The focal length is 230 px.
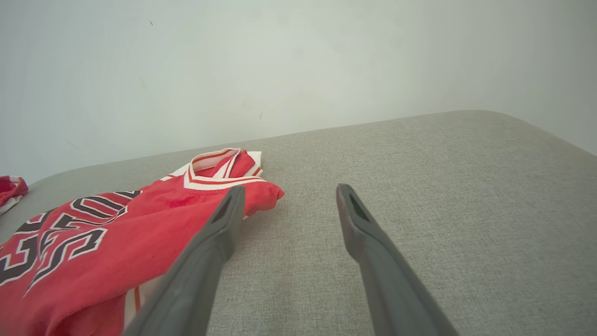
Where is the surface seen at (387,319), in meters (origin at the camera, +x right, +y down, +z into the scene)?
(0.023, 0.036, 0.061)

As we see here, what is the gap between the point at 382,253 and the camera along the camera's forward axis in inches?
2.94

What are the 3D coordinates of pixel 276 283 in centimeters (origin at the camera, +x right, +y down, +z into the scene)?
(-2.0, 8.1, 18.5)

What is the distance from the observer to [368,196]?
24.6 cm

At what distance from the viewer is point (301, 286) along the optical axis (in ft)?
0.592

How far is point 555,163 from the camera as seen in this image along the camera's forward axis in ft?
0.829

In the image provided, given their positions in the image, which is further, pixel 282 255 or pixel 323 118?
pixel 323 118

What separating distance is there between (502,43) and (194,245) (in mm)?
713

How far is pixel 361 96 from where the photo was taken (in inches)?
21.84

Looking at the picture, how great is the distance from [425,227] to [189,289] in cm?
20.2

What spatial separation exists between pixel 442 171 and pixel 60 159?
0.993 metres

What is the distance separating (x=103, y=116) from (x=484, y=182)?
832 mm

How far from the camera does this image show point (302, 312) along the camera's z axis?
16.5 cm

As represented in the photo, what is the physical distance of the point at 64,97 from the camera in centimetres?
56.3

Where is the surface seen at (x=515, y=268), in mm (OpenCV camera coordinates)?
(162, 63, 165)

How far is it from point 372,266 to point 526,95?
74.8 cm

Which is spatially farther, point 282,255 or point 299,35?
point 299,35

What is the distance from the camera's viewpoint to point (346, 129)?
16.26 inches

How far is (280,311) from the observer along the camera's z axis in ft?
0.551

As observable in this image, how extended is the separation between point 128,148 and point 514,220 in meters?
0.829
